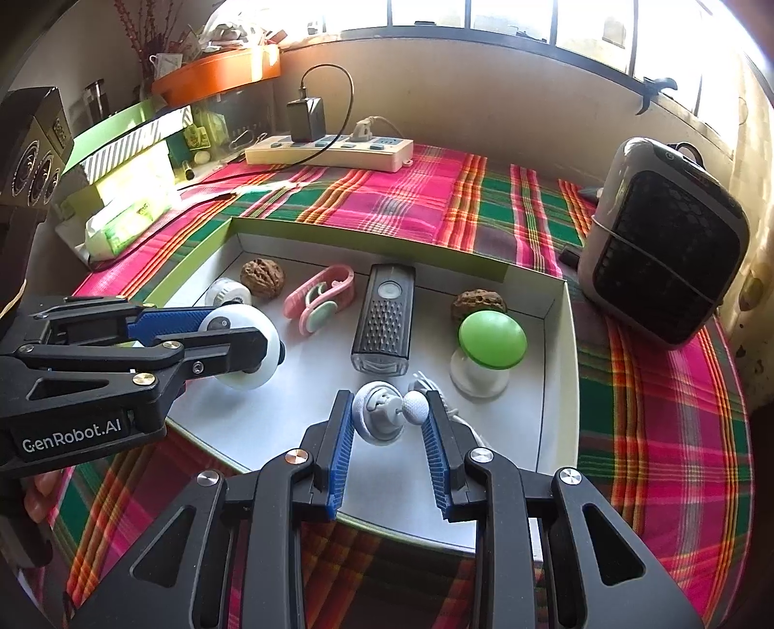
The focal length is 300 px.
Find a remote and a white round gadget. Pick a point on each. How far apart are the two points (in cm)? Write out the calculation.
Remote: at (382, 337), depth ≈ 14.0 cm
White round gadget: at (224, 289), depth ≈ 15.7 cm
Difference in the image plane ≈ 9.7 cm
Depth difference = 15.7 − 14.0 = 1.7 cm
Distance = √(difference in the image plane² + depth difference²) = √(9.7² + 1.7²) = 9.8 cm
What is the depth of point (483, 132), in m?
0.404
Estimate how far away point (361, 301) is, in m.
0.185
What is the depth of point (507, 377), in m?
0.148
